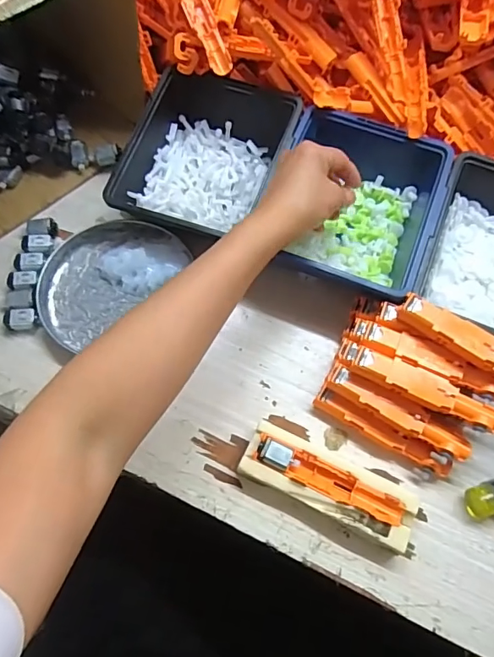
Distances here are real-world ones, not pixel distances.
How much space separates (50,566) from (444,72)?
0.502 metres

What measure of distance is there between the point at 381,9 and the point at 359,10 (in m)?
0.038

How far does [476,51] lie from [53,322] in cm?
46.7

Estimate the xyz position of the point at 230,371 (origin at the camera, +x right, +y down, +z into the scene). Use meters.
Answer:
(-0.015, 0.039, 0.435)

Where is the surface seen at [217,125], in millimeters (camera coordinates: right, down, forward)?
(-31, -213, 507)

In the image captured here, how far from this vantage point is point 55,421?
243mm

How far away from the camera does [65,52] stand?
535 millimetres

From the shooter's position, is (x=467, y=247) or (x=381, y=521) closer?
(x=381, y=521)

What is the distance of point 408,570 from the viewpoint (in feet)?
1.229

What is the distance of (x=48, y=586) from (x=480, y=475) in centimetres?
34.1

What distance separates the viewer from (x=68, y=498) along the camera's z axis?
0.219 meters

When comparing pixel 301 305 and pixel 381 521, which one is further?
pixel 301 305

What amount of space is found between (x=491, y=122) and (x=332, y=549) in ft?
1.335

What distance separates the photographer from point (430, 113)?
0.456 metres

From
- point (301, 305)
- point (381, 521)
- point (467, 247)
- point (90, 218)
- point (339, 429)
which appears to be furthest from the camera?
point (301, 305)

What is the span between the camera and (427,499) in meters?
0.397

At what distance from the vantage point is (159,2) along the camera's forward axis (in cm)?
46.0

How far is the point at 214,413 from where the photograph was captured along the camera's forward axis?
42.0 cm

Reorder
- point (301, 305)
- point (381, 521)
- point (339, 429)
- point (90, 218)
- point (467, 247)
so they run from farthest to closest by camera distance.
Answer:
point (301, 305) → point (90, 218) → point (467, 247) → point (339, 429) → point (381, 521)

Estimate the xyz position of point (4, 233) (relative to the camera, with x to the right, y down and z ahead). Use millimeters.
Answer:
(-244, -96, 486)

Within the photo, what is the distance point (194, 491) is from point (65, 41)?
49.2 cm

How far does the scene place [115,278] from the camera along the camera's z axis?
1.518 ft

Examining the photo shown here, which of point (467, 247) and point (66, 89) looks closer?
point (467, 247)
